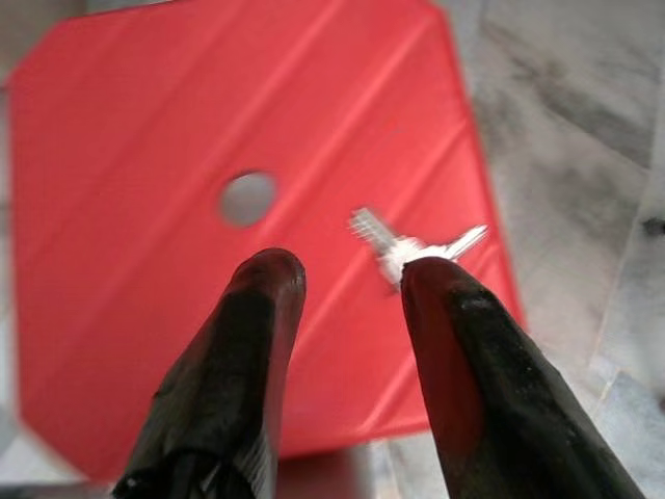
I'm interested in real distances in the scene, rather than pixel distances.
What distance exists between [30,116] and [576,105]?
0.786 meters

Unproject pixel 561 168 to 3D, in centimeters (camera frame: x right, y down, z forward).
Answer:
(39.1, -12.8, 70.2)

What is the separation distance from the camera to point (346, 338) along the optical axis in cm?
21.8

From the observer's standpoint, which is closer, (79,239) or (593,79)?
(79,239)

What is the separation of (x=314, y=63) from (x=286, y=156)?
6.1cm

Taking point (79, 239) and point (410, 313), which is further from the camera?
point (79, 239)

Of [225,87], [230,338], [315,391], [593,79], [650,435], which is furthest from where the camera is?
[593,79]

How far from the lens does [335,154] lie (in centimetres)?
23.7

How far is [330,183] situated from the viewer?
0.233 metres

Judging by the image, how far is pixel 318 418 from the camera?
0.213 meters

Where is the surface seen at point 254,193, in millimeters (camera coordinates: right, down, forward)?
(-42, -28, 234)

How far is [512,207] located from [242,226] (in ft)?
1.908

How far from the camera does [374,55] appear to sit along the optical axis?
249mm

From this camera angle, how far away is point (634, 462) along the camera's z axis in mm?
613

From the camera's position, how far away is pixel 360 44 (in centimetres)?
25.1

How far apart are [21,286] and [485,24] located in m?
0.814

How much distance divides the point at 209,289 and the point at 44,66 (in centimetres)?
17.6

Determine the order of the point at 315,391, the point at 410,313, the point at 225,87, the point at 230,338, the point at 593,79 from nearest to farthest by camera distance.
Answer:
1. the point at 230,338
2. the point at 410,313
3. the point at 315,391
4. the point at 225,87
5. the point at 593,79

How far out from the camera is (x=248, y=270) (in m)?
0.083

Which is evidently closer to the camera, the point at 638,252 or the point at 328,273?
the point at 328,273

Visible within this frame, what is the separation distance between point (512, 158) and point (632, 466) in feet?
1.632

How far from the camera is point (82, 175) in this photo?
0.242 m

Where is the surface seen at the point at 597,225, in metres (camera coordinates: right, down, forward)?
(0.440, -0.033, 0.682)
